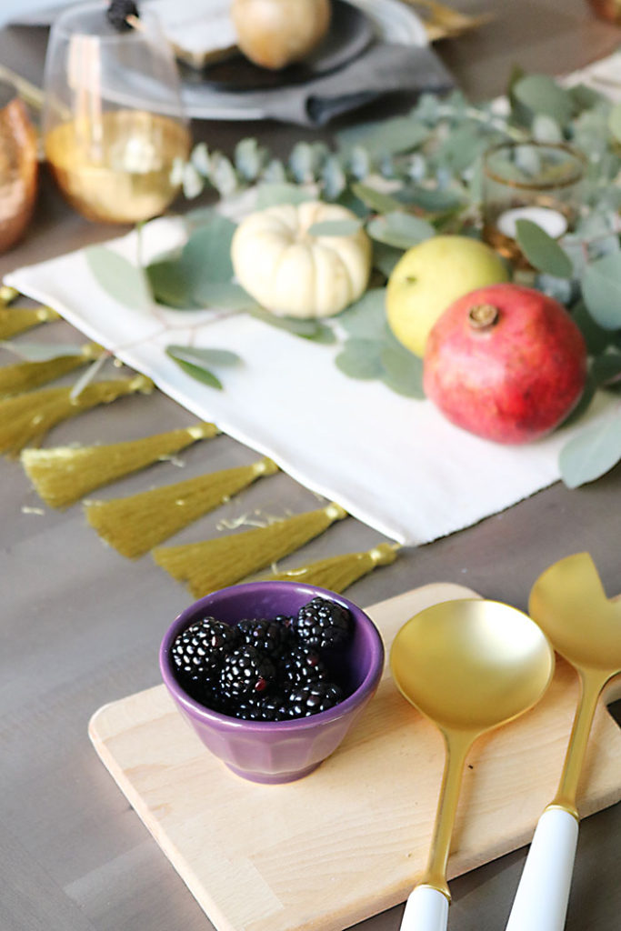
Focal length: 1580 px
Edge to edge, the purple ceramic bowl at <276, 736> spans 8.7 cm.
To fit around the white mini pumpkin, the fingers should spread 8.3 cm.
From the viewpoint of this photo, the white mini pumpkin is 93.2 cm away.
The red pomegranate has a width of 8.6 cm.
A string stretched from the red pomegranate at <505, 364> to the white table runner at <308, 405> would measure 12.7 cm.
